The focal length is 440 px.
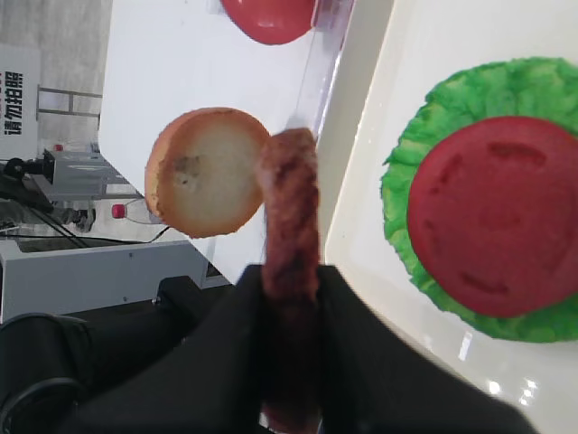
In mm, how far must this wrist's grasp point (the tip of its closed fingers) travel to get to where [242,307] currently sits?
32

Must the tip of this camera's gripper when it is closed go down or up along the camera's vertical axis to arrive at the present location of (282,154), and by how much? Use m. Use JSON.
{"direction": "up", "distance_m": 0.037}

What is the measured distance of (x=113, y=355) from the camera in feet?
1.30

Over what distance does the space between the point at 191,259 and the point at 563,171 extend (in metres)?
0.96

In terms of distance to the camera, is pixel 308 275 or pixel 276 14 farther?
pixel 276 14

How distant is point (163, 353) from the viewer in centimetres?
42.9

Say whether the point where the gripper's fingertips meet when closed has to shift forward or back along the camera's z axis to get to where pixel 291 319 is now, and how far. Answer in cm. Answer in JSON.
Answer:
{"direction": "back", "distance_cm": 1.9}

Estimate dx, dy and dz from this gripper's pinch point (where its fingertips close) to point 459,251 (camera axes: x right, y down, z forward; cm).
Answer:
(7.4, -0.4, 7.3)

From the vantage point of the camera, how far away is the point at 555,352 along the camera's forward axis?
19.6 centimetres

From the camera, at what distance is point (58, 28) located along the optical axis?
3921mm

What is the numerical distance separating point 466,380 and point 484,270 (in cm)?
7.5

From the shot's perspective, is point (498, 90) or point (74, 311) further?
point (74, 311)

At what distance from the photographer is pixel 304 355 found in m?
0.10

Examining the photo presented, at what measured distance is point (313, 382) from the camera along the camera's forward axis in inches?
4.20

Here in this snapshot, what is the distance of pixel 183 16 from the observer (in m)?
0.46

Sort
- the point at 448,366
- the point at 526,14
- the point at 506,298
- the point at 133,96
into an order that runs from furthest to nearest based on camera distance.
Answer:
the point at 133,96 > the point at 448,366 > the point at 526,14 > the point at 506,298

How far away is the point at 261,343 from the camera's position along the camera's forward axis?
10.0cm

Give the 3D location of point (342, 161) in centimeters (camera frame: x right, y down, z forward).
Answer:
(3.3, -2.7, 28.7)

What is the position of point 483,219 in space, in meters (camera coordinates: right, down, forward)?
(0.081, 0.007, 0.188)

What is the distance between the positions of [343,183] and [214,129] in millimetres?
93

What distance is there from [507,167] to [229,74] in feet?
0.92

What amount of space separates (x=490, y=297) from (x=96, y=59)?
12.147 ft

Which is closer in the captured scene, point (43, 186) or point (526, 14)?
point (526, 14)

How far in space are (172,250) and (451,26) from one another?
0.88m

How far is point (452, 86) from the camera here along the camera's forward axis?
0.21 metres

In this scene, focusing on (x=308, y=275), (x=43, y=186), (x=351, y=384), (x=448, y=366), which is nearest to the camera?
(x=351, y=384)

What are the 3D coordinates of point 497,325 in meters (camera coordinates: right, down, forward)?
(0.087, 0.052, 0.188)
